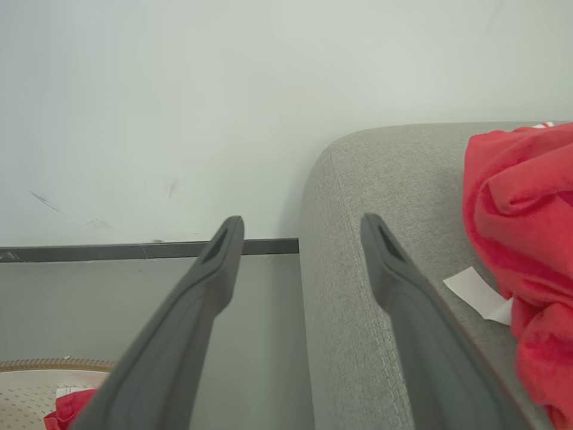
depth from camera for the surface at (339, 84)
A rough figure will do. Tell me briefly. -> Looks like 17 inches.
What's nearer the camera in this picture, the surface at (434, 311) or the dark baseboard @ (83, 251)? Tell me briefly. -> The nearer one is the surface at (434, 311).
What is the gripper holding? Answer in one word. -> Nothing
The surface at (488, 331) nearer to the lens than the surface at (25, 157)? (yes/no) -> yes
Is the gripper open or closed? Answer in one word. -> Open
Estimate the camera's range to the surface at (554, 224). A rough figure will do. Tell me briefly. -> Close to 5 inches.
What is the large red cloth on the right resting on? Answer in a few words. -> A grey upholstered surface
